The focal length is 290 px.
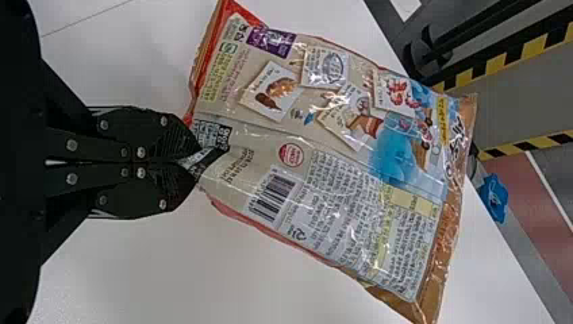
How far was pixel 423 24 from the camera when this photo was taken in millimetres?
2240

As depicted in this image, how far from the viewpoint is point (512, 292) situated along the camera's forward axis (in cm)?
54.0

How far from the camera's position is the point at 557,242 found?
2.796 metres

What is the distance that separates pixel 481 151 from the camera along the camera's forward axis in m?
2.136

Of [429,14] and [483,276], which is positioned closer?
[483,276]

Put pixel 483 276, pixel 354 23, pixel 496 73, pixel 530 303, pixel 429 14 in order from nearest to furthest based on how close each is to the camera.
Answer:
pixel 354 23, pixel 483 276, pixel 530 303, pixel 496 73, pixel 429 14

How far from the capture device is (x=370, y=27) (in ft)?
1.526

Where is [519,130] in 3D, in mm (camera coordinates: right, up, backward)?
(1493, 200, -1901)

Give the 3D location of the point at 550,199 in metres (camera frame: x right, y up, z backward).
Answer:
(2.596, -0.385, -2.910)

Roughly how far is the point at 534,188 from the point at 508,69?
1.621 metres

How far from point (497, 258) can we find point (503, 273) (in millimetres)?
28

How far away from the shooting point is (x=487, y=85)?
6.170 feet

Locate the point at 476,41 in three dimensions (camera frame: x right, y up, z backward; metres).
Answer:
(1.415, 0.915, -2.222)

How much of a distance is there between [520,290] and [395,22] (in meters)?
1.907

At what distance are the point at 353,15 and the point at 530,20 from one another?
192.3 cm

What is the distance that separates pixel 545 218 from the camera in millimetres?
2749

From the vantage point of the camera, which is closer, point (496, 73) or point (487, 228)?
point (487, 228)

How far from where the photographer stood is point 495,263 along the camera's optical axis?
1.749 feet

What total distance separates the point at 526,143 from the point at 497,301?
6.225 ft

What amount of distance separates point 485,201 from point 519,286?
5.696 ft

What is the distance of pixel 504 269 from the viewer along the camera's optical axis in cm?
54.8

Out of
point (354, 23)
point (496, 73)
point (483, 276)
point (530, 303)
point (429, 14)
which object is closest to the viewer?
point (354, 23)

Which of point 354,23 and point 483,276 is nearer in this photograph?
point 354,23
